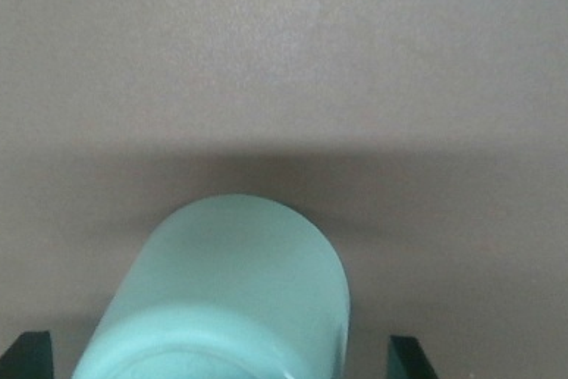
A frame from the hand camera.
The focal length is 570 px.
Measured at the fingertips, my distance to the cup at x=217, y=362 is 5.7 cm.
